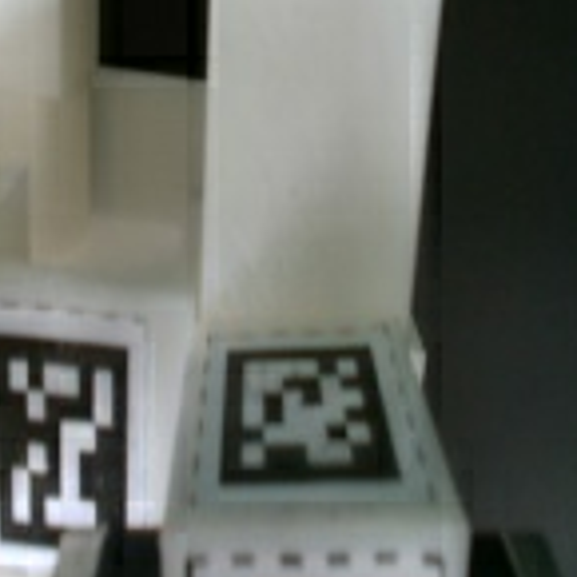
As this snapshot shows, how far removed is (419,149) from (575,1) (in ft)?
0.403

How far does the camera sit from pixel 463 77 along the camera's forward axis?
18.6cm

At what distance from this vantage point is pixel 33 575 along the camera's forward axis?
0.097m

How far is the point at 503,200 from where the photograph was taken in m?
0.194

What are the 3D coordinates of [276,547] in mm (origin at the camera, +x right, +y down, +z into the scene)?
(-1, 14, 62)

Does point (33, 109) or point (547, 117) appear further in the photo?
point (547, 117)

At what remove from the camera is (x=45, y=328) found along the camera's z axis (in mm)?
90

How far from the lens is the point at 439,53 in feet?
0.602

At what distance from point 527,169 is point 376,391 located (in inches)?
5.30

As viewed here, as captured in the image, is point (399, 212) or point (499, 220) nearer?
point (399, 212)

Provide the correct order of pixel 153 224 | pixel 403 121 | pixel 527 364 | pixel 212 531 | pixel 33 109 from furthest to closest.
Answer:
pixel 527 364 > pixel 153 224 > pixel 33 109 > pixel 403 121 > pixel 212 531

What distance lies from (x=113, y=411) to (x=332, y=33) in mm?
44

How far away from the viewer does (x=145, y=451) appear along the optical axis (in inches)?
3.71

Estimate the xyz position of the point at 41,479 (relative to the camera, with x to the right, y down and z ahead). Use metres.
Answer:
(-0.037, 0.016, 0.094)

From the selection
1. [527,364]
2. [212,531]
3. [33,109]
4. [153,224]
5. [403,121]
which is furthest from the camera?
[527,364]

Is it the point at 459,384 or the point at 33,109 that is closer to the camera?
the point at 33,109

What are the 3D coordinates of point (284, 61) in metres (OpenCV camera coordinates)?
(-0.001, -0.017, 0.082)

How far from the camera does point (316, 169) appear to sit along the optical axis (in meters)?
0.085

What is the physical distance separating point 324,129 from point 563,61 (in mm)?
129

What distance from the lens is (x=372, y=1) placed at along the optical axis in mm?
81

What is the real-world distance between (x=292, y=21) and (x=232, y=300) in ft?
0.076

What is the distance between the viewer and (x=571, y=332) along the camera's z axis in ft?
0.667

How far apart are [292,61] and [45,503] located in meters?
0.053
